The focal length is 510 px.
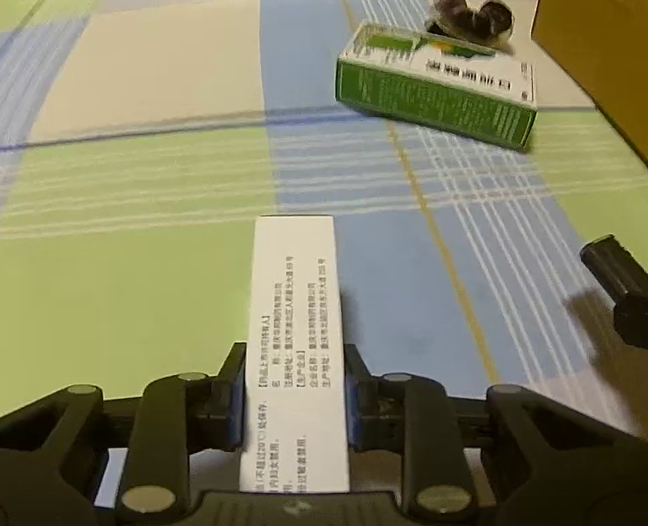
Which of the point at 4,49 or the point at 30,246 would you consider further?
the point at 4,49

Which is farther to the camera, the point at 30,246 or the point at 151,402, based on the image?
the point at 30,246

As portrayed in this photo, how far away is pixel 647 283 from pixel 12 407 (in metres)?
0.244

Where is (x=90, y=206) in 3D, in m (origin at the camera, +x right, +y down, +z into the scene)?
(-0.116, -0.027, 0.233)

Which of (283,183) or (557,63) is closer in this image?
(283,183)

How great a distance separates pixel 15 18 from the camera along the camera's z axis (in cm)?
36.5

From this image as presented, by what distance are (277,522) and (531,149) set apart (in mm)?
271

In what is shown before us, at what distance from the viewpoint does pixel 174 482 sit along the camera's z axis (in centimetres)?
6.7

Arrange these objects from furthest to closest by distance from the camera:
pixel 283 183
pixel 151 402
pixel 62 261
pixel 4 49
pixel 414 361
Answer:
pixel 4 49
pixel 283 183
pixel 62 261
pixel 414 361
pixel 151 402

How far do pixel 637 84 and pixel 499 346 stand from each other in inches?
8.06

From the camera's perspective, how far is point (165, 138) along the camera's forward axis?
0.872ft

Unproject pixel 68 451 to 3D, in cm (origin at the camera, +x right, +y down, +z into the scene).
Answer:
(-4.1, 3.1, 7.0)

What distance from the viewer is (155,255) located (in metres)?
0.216

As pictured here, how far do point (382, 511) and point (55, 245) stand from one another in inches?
8.25

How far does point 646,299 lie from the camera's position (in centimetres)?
14.4

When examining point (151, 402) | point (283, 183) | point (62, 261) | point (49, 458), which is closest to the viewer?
point (49, 458)

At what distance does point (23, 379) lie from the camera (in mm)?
173

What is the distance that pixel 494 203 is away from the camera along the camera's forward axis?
24.7 centimetres

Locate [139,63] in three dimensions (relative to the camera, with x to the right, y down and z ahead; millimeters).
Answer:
(-127, -137, 314)

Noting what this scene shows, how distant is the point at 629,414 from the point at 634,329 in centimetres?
5.0

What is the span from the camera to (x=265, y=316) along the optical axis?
0.459 feet

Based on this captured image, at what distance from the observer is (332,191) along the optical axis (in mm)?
246

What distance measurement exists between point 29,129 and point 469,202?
26.2cm
